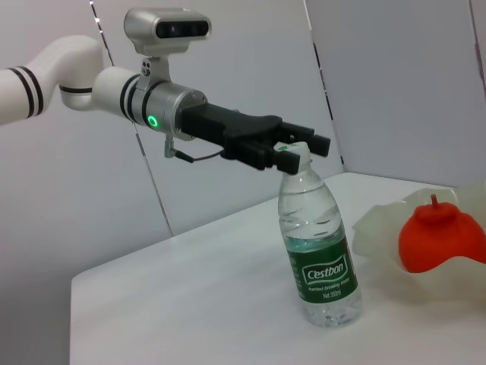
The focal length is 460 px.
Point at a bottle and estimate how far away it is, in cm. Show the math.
Location: (311, 222)
Edge pixels: (290, 145), (338, 326)
Span in pixels = √((338 − 290)² + (326 − 145)²) = 187 px
Actual span ≈ 18.3 cm
Depth = focal length × actual span ÷ span in pixels = 460 × 18.3 ÷ 187 = 45.0 cm
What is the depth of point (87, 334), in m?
0.600
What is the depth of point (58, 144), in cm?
84.3
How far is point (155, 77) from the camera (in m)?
0.493
